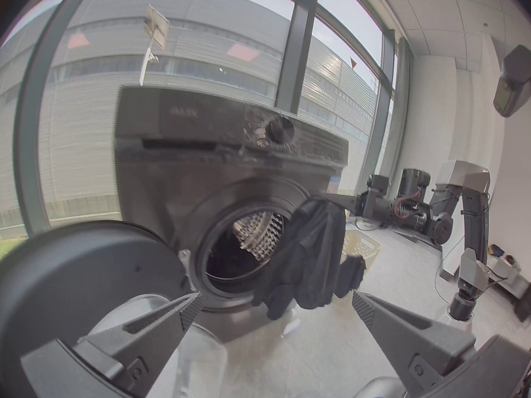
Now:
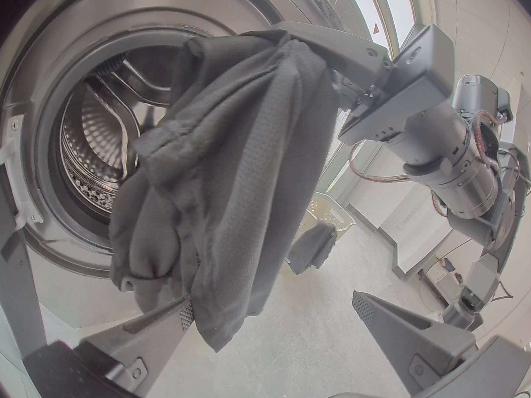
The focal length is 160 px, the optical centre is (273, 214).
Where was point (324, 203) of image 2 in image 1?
[355, 235]
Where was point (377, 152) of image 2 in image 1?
[395, 167]
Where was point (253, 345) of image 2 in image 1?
[314, 355]
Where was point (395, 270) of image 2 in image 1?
[443, 275]
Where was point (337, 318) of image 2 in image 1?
hidden
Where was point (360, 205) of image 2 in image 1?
hidden
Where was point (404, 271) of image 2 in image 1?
[451, 273]
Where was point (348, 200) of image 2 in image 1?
hidden
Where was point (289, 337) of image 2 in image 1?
[342, 347]
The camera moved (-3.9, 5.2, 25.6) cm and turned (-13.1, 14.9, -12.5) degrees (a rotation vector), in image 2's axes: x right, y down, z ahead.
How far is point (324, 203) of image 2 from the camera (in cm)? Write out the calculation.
In image 1: (355, 235)
Lens distortion: too large to triangulate
Depth ~ 94.5 cm
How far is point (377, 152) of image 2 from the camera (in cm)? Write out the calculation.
In image 1: (395, 167)
Lens distortion: too large to triangulate
Depth ~ 184.6 cm
